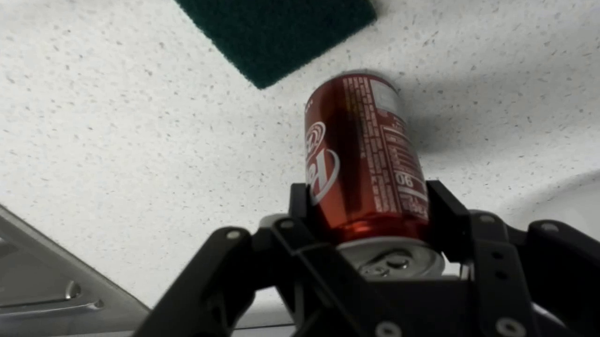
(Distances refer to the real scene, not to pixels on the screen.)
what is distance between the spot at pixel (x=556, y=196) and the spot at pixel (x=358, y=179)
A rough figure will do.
22 cm

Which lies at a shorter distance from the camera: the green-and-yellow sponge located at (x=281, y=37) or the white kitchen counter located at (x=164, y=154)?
the green-and-yellow sponge

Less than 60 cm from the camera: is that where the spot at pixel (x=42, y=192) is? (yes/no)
yes

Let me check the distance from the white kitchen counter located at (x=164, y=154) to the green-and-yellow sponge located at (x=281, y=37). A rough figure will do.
13 cm

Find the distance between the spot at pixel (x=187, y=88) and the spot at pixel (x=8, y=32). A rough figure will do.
9 cm

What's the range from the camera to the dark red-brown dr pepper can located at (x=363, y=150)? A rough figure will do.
15 cm

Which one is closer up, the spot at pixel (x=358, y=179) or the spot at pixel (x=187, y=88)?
the spot at pixel (x=358, y=179)

